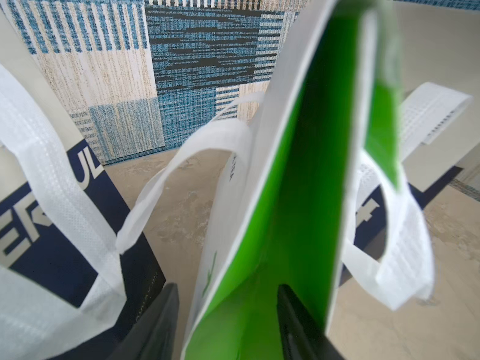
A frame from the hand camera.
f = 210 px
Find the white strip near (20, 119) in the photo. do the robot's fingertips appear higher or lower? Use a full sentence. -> In the photo, the robot's fingertips appear lower than the white strip near (20, 119).
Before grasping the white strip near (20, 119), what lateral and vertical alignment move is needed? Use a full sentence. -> The end effector points straight at the white strip near (20, 119) after shifting 95 mm left and 69 mm up.
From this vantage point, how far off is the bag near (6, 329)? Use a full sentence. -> Along the camera's viewing axis, the bag near (6, 329) is 76 mm out.
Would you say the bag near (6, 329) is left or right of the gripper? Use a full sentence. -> Aligning the TCP with the bag near (6, 329) requires a shift to the left.
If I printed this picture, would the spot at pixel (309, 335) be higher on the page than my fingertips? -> No.
